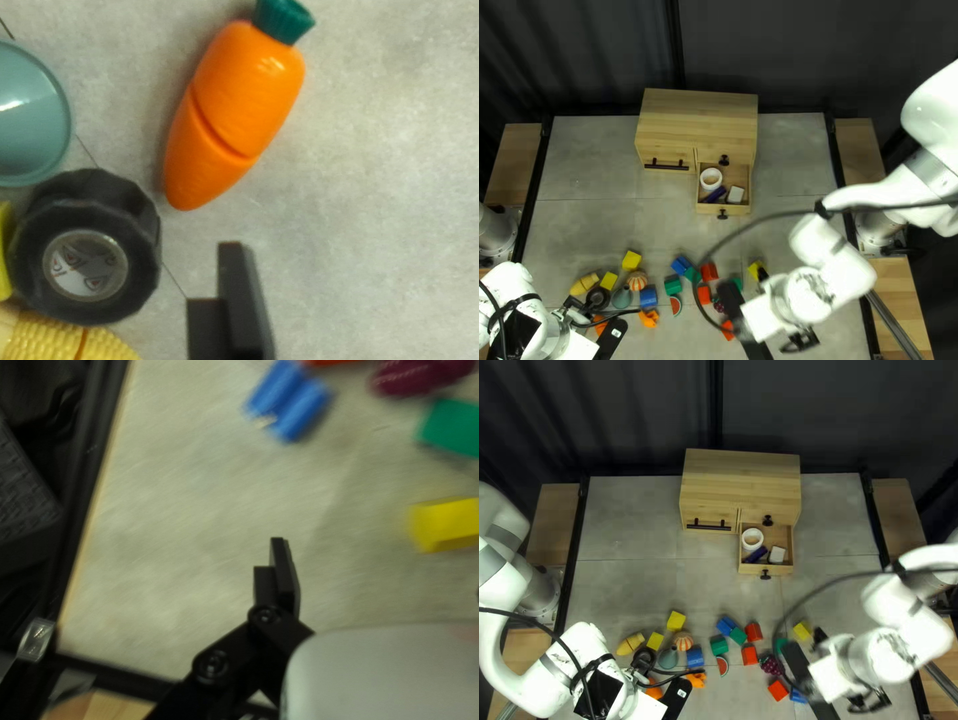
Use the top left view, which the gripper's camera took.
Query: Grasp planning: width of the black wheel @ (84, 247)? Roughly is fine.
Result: Around 2 inches.
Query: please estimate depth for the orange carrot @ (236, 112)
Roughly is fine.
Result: Around 8 inches.
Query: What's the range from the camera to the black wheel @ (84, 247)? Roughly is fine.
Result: Around 10 inches.
